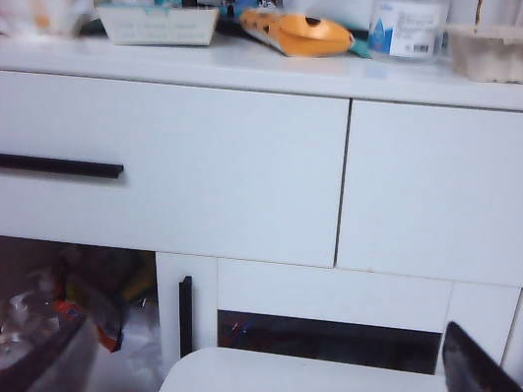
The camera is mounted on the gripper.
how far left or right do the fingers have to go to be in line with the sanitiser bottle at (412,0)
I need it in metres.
It comes to 0.109 metres to the right.
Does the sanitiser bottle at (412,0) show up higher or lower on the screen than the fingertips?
In the photo, the sanitiser bottle at (412,0) appears higher than the fingertips.
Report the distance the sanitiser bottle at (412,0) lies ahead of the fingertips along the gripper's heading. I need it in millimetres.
The sanitiser bottle at (412,0): 430 millimetres.
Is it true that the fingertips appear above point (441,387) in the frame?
Yes.
